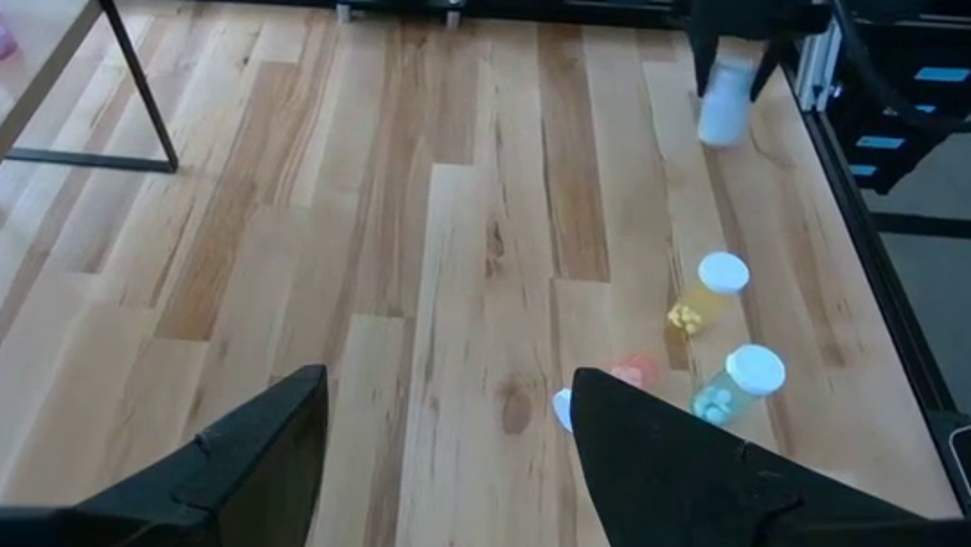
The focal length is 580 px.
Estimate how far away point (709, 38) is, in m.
0.410
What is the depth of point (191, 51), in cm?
54.1
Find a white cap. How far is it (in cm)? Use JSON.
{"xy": [754, 364], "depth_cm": 30.5}
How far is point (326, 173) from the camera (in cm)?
45.8
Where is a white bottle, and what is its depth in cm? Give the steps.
Pixel: (725, 103)
Opposite edges: (720, 145), (732, 60)
Size in pixels = sqrt((732 - 720)**2 + (145 - 60)**2) = 86 px
Actual size ~ 7.0 cm
Distance = focal length * actual size / size in pixels = 580 * 7.0 / 86 = 47.2 cm
